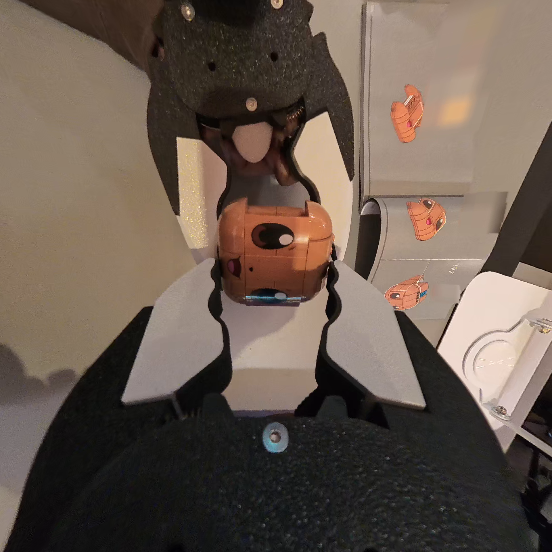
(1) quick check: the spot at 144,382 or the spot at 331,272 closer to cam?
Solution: the spot at 144,382
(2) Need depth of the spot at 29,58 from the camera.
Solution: approx. 20.2 cm
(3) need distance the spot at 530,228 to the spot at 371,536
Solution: approx. 41.0 cm
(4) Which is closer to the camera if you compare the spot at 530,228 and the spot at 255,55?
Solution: the spot at 255,55
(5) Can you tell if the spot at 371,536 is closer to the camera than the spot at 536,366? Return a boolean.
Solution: true
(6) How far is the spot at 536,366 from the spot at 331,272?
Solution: approx. 43.2 cm
